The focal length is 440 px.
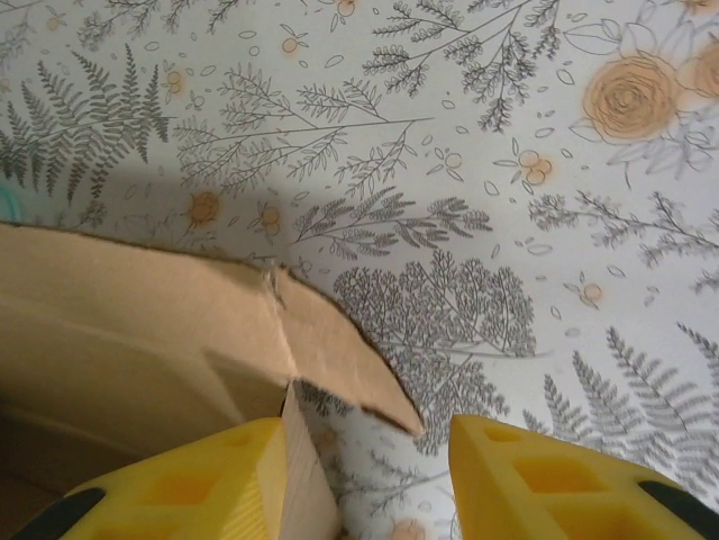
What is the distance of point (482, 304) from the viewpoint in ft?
0.74

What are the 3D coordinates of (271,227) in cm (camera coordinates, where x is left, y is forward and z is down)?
(5.3, 25.5, -2.4)

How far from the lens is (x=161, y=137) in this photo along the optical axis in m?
0.27

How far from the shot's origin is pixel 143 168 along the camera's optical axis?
0.28 metres

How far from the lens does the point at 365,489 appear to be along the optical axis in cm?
24.4

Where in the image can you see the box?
(114, 326)

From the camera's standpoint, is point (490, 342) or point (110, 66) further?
point (110, 66)

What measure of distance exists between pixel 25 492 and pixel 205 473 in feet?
1.09

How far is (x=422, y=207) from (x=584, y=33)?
113mm

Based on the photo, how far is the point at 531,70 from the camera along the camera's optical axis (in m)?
0.22

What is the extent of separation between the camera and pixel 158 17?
0.27 metres

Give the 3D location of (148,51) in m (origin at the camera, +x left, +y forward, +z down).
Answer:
(0.136, 0.275, -0.138)

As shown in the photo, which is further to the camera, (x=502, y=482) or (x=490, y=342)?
(x=490, y=342)

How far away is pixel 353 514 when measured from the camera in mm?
246

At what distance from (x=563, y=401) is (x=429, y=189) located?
0.413 feet

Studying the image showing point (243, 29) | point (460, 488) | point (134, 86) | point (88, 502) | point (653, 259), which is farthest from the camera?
point (134, 86)

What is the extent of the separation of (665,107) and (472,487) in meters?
0.21

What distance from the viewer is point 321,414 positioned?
25.0 cm
